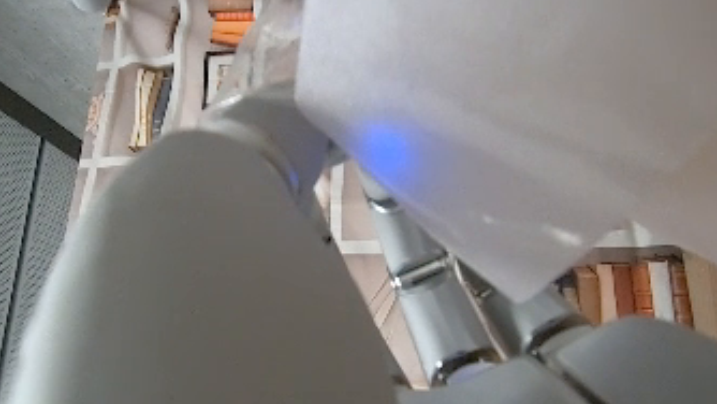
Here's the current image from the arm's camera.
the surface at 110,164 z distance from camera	80cm
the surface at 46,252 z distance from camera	146cm
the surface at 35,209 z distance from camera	144cm
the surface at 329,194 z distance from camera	68cm
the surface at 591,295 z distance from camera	56cm
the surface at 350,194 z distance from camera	68cm
